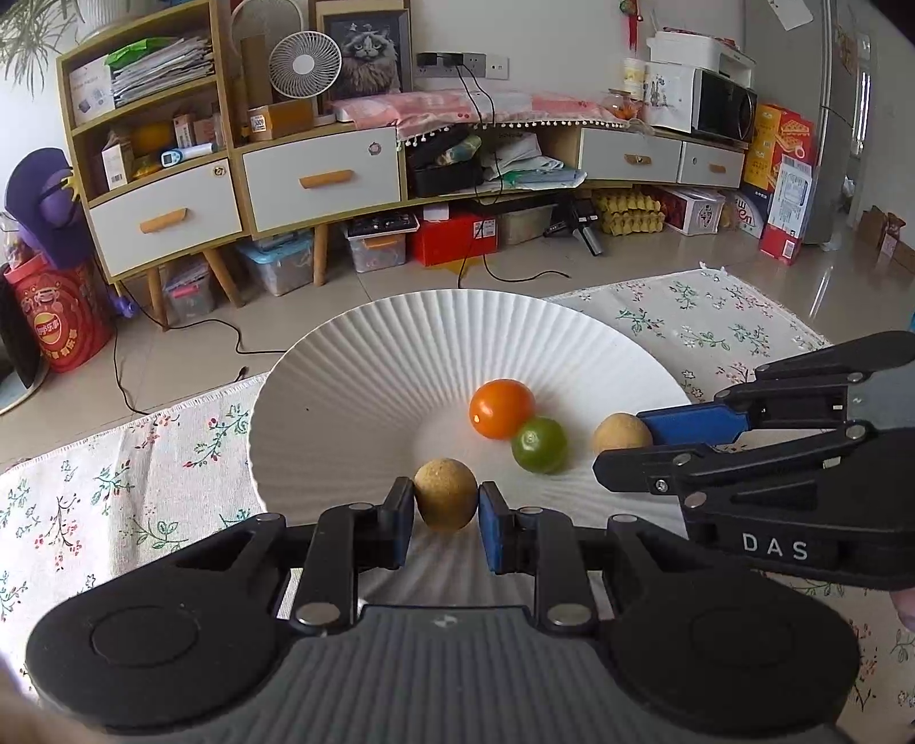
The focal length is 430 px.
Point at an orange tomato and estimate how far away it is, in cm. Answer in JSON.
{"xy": [503, 404], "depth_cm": 20.3}
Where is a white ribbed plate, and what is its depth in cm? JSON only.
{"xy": [370, 399], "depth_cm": 21.4}
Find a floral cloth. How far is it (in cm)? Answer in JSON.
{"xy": [90, 510], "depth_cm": 18.3}
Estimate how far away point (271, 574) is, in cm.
7.9
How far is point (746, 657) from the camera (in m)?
0.039
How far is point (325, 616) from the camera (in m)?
0.057
